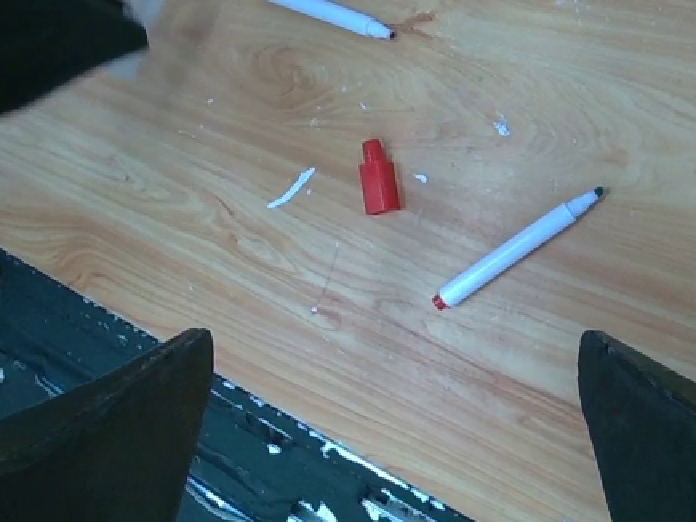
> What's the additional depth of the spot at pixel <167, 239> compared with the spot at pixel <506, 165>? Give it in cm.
9.9 cm.
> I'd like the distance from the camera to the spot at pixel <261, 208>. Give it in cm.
33.1 cm.
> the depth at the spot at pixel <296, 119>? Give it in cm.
31.8 cm.
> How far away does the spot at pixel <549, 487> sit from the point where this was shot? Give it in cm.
25.9 cm.
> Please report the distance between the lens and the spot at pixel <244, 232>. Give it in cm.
33.7 cm.
